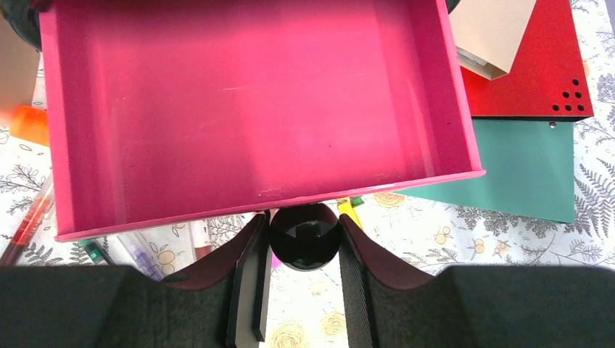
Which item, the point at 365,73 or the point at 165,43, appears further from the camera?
the point at 365,73

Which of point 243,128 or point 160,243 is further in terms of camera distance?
point 160,243

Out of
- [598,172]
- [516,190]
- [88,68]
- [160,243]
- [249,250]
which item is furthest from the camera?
[598,172]

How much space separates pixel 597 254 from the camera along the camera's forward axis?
14.31 inches

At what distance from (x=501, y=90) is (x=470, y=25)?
77 mm

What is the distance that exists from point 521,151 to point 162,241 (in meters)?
0.376

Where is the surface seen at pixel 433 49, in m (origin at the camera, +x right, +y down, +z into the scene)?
(0.065, -0.066, 0.161)

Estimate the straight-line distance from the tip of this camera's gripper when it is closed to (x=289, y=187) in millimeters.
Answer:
22

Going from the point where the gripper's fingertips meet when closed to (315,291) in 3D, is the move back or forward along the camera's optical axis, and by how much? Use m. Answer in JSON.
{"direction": "forward", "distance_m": 0.131}

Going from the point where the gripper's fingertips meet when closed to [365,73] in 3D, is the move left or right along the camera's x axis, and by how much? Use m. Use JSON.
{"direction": "right", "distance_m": 0.033}

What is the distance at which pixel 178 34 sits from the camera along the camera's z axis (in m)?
0.147

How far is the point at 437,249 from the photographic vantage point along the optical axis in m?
0.315

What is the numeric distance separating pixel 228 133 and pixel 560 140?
381mm

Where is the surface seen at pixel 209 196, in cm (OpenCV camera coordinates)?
(-4.9, 0.9, 15.6)

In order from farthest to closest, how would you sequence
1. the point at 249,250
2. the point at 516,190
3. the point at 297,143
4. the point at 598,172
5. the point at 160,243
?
1. the point at 598,172
2. the point at 516,190
3. the point at 160,243
4. the point at 297,143
5. the point at 249,250

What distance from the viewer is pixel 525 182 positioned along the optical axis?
33.8 centimetres

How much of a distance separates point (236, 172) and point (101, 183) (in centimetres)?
5.9

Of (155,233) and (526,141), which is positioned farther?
(526,141)

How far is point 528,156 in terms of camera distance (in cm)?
34.3

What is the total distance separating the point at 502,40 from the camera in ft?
1.029

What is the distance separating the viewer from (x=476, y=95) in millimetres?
326

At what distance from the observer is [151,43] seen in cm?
14.5

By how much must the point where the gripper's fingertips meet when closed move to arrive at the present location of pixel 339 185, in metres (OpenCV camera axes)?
(0.018, -0.015, 0.019)

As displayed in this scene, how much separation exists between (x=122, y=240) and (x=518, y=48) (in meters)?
0.435

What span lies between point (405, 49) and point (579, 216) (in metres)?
0.347

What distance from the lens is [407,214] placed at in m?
0.313

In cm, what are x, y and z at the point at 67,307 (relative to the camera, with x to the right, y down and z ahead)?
(-2.5, 1.3, 3.1)
